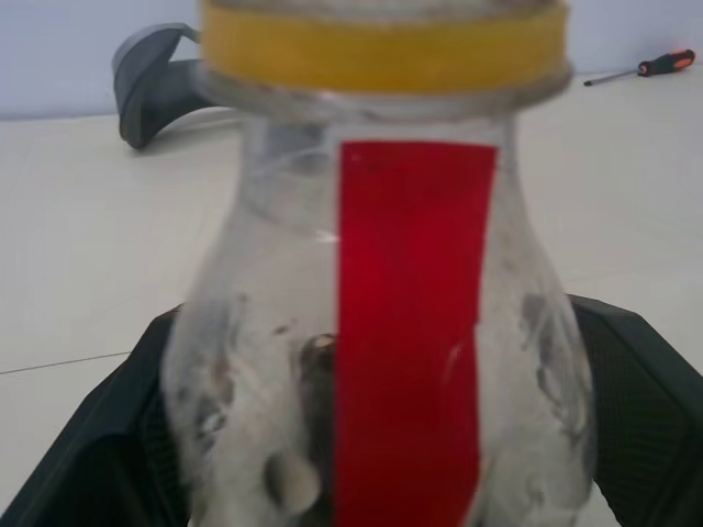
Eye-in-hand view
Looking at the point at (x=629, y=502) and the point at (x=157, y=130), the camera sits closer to the point at (x=629, y=502).
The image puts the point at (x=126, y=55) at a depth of 35.8 centimetres.
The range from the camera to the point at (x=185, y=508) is 6.7 centimetres.
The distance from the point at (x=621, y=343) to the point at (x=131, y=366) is 7.7 centimetres.
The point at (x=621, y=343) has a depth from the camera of 6.8 centimetres.
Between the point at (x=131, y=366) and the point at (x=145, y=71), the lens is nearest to the point at (x=131, y=366).
